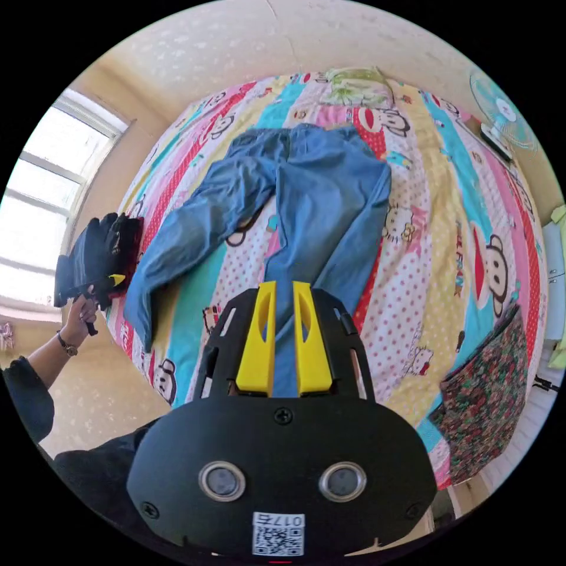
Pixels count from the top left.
> What's the depth to the spot at pixel (400, 168)?
Estimated at 10.2 inches.
> What's the depth to the spot at pixel (414, 329)?
Estimated at 9.1 inches.
> What's the depth to the spot at pixel (405, 313)?
Estimated at 9.4 inches.
> What's the depth to the spot at pixel (295, 170)?
Estimated at 12.4 inches.
> What's the depth to the spot at pixel (155, 216)?
Estimated at 18.8 inches.
